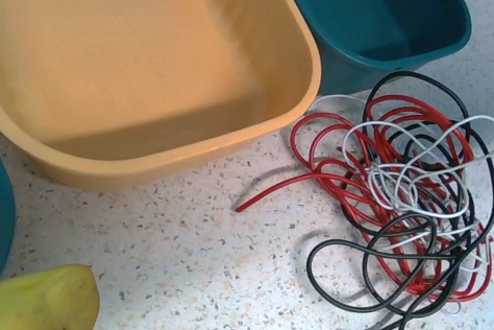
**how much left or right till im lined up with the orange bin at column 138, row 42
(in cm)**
left 10.3 cm

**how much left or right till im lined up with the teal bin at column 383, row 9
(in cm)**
right 7.8 cm

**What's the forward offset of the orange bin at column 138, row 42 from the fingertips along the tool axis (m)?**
approx. 0.189 m

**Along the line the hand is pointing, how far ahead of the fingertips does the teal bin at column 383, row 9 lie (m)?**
approx. 0.326 m

